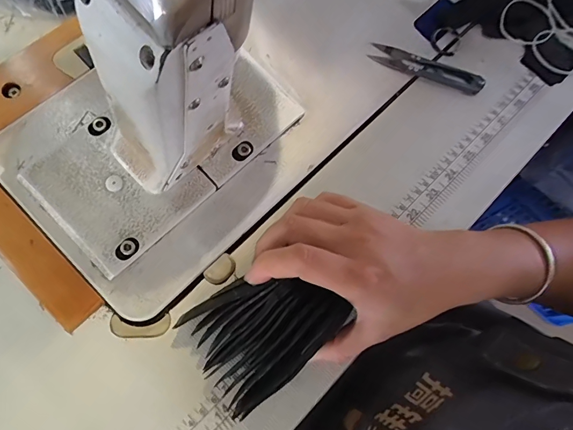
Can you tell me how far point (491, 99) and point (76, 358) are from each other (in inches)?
15.35

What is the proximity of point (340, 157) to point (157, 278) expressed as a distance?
174 millimetres

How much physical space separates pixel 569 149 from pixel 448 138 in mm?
439

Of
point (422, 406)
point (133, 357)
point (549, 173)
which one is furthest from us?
point (549, 173)

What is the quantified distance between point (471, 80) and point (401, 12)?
0.091 m

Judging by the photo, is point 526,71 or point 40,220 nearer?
point 40,220

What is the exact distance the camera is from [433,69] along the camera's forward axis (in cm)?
35.7

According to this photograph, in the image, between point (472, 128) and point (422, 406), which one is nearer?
point (422, 406)

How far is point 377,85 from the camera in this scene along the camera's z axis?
1.186ft

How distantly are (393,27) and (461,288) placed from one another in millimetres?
260

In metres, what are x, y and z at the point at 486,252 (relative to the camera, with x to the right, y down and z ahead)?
(0.133, 0.025, 0.275)

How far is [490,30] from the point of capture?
0.374 metres

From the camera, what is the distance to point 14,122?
0.279 m

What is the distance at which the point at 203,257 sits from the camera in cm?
28.8

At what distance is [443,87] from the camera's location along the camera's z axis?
358mm

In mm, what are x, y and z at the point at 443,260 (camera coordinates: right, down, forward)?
(100, 29, 262)

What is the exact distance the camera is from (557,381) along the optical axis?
24.5cm

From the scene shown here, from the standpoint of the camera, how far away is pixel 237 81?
1.032ft

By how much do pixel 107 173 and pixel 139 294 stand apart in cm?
9.0

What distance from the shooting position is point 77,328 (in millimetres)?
264

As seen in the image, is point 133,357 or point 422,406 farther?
point 422,406

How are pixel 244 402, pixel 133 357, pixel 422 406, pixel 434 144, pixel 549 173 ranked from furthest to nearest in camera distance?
pixel 549 173 → pixel 434 144 → pixel 422 406 → pixel 133 357 → pixel 244 402

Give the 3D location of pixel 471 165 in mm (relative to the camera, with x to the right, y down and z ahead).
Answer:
(154, -41, 343)
